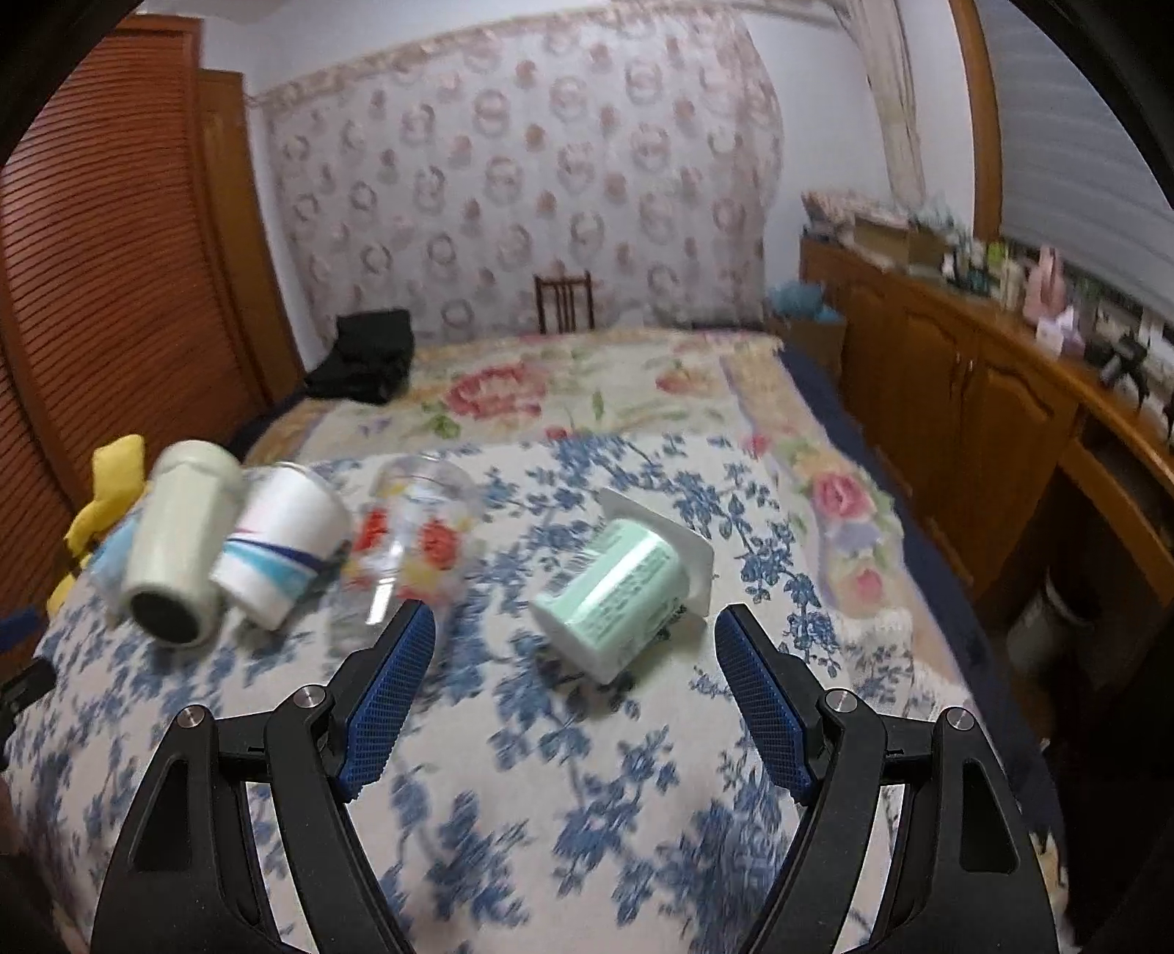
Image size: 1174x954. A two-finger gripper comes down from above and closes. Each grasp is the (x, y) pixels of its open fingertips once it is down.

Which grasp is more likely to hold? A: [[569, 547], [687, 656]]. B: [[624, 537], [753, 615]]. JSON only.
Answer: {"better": "A", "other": "finger_hits_object"}

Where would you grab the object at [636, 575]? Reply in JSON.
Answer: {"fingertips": [[524, 612], [727, 602]]}

